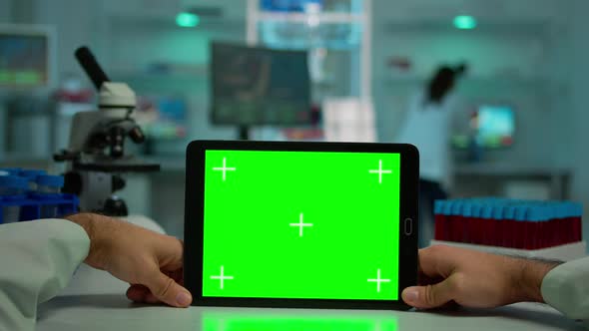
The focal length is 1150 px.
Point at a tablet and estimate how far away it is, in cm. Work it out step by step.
Pixel: (299, 224)
Endpoints: (186, 222), (415, 224)
Size in pixels = sqrt((415 - 186)^2 + (224 - 222)^2) = 229 px
True size ≈ 27.4 cm
Depth = focal length * true size / size in pixels = 1150 * 27.4 / 229 = 137.6 cm
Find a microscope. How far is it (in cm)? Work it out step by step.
Pixel: (102, 145)
Endpoints: (90, 51), (100, 212)
Size in pixels = sqrt((100 - 90)^2 + (212 - 51)^2) = 161 px
True size ≈ 27.8 cm
Depth = focal length * true size / size in pixels = 1150 * 27.8 / 161 = 198.6 cm
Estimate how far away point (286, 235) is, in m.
1.372
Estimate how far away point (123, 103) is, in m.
1.973
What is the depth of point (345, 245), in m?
1.369
